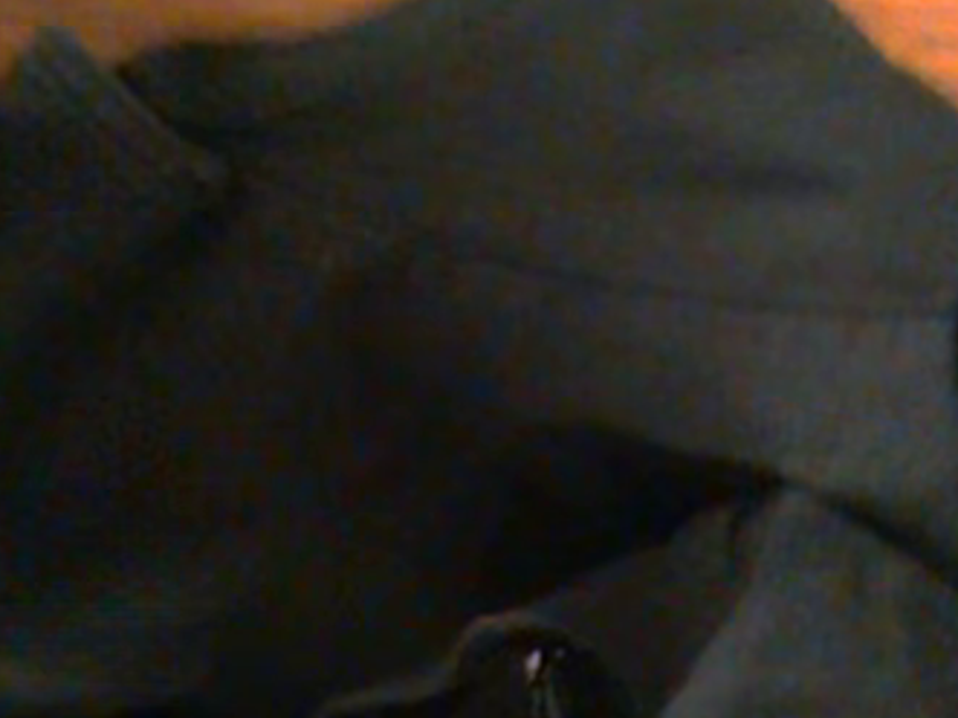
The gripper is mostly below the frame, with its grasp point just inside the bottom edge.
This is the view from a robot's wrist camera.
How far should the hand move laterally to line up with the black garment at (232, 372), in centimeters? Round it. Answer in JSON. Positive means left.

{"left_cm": 5}

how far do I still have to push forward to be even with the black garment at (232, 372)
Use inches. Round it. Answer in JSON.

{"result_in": 3}

